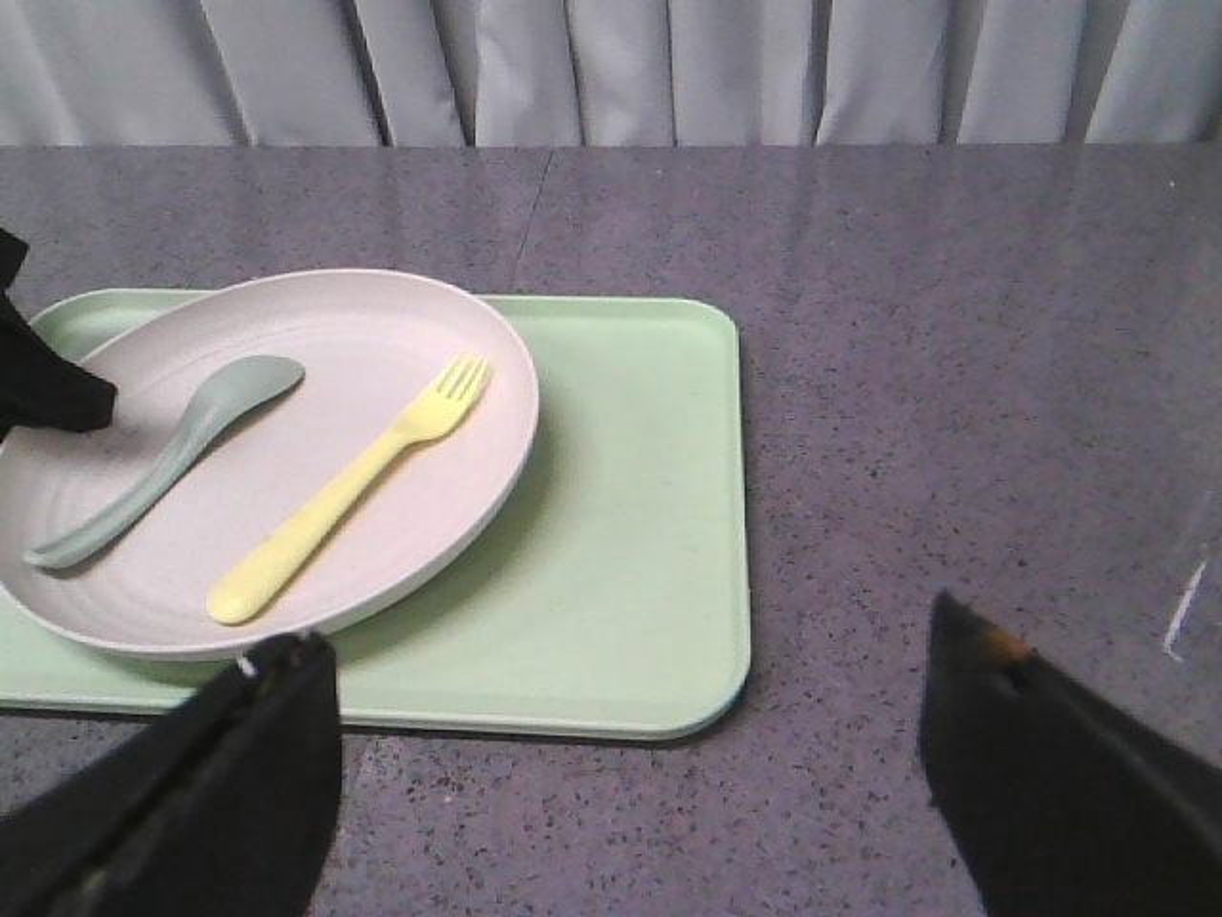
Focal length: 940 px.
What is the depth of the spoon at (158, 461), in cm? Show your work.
Actual size ≈ 14.9 cm
Endpoints: (38, 566), (279, 357)
Size in the image = √((279 − 38)² + (566 − 357)²) = 319 px
Depth = focal length × actual size / size in the image = 940 × 14.9 / 319 = 43.9 cm
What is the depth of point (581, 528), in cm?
38.7
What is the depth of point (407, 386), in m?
0.46
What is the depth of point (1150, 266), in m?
0.54
